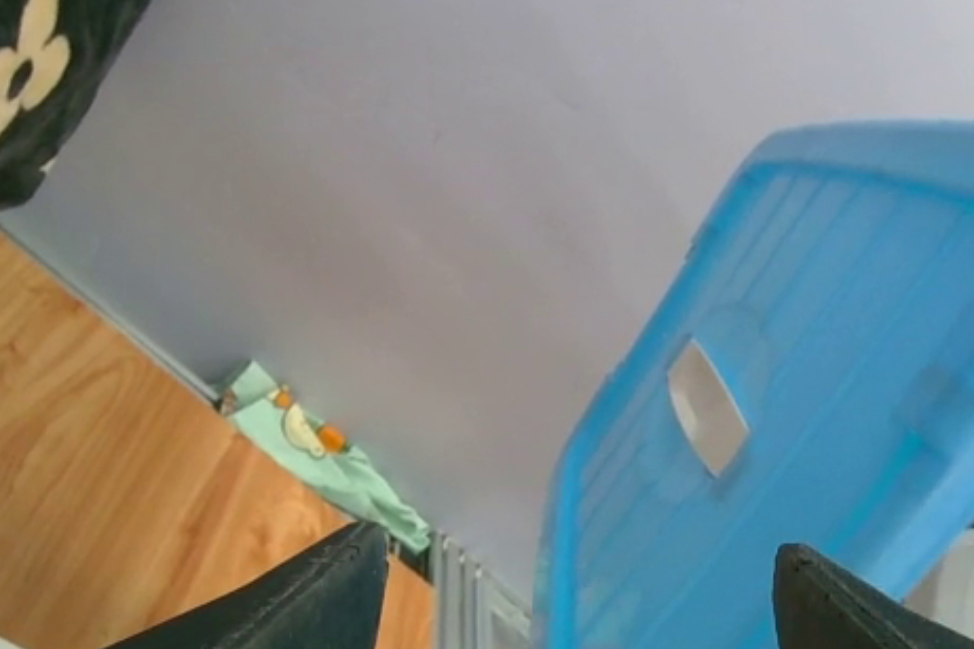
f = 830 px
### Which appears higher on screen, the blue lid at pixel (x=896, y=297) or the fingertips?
The blue lid at pixel (x=896, y=297).

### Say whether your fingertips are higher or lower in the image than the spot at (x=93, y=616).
Higher.

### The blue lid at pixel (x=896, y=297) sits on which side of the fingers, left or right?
Right.

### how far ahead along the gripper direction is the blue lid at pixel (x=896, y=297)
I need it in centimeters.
Approximately 9 cm.

